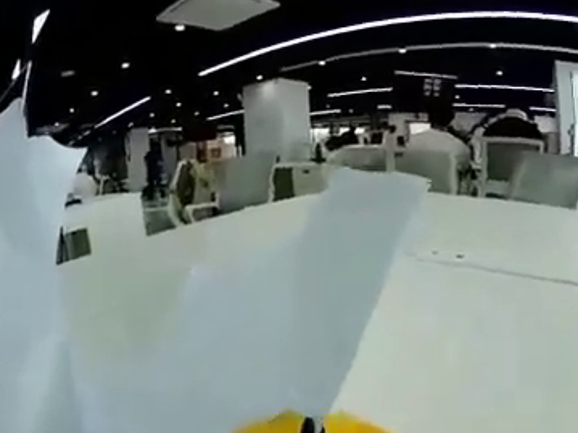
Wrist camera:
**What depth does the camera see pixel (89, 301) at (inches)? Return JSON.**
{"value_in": 12.2}

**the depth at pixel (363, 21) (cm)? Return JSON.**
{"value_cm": 372.6}

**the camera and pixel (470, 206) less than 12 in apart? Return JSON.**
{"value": false}

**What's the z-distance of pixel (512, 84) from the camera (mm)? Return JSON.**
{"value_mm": 4772}

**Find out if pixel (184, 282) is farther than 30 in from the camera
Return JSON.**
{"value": false}

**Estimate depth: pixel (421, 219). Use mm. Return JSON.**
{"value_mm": 567}

